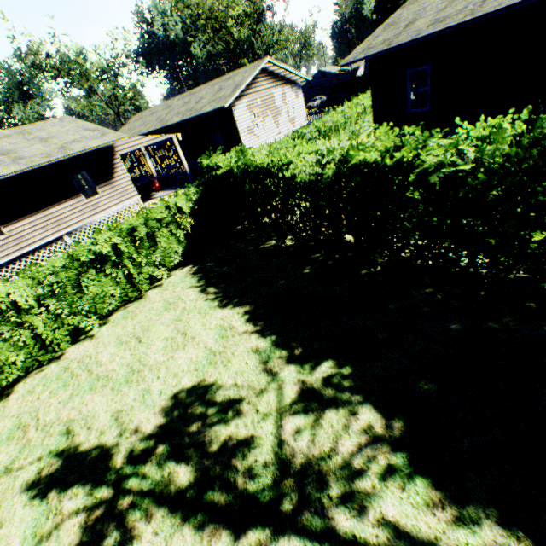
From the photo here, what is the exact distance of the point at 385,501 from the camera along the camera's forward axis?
322cm

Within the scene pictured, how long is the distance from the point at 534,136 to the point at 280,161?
499 cm

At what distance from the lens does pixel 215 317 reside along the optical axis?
6.98 meters

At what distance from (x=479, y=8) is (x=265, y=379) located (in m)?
12.0

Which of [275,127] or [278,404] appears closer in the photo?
[278,404]

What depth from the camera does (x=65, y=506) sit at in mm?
4148

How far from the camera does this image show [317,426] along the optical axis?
412cm

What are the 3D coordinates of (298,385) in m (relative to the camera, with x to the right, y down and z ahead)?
(0.44, 1.96, 4.77)

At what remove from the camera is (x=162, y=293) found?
28.7 ft

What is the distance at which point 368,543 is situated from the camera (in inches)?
117

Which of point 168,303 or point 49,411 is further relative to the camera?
point 168,303

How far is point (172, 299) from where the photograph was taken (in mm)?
8312

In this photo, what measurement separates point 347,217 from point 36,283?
24.8 ft

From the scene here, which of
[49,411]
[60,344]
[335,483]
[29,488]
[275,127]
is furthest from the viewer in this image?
[275,127]

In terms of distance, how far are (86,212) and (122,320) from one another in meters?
11.6

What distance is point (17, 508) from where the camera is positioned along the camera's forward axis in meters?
4.31

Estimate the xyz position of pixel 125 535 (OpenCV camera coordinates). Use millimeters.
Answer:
(-1958, 3491, 3633)

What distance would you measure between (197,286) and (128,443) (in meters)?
4.58

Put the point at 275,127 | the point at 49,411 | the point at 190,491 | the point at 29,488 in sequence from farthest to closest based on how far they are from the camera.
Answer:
1. the point at 275,127
2. the point at 49,411
3. the point at 29,488
4. the point at 190,491

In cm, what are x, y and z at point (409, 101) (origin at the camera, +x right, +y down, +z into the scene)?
(598, -746, 1191)

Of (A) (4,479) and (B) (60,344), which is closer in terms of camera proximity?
(A) (4,479)

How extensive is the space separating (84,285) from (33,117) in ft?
265

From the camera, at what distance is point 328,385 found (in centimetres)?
462
